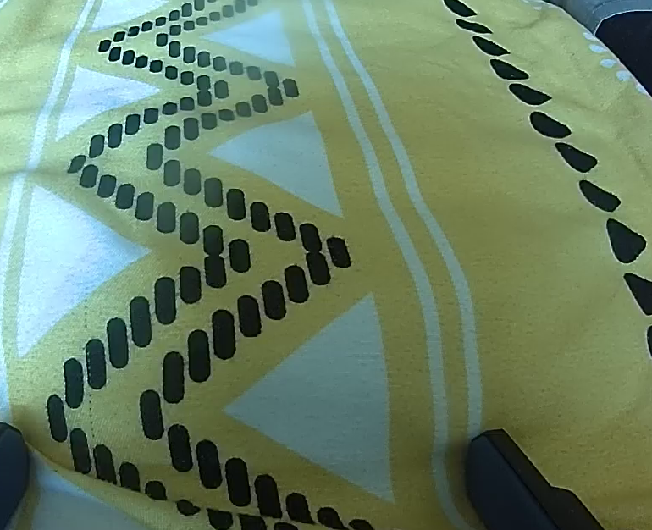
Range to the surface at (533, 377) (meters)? roughly 0.110 meters
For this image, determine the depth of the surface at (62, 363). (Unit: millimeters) roughly 98 millimeters
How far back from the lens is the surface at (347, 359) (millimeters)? roughly 107 millimeters
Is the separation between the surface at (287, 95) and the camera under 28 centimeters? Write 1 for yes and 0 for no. 1
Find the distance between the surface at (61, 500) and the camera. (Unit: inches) roughly 3.2 inches
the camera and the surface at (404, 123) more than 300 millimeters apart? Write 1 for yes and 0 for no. 0
